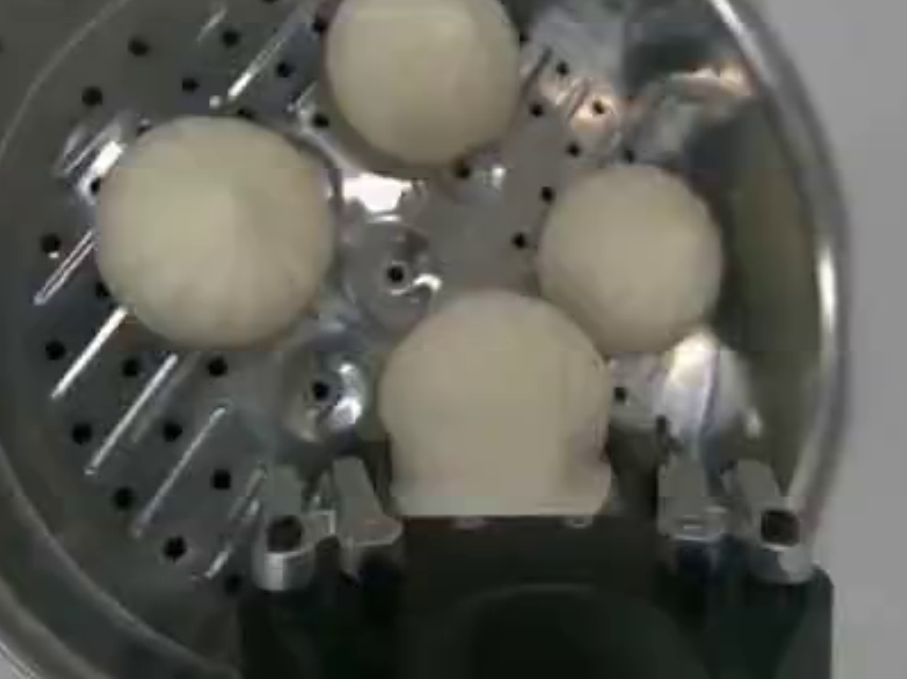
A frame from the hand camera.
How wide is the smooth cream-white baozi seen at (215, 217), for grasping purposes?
roughly 7.1 cm
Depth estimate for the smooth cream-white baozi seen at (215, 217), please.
About 22.2 cm.
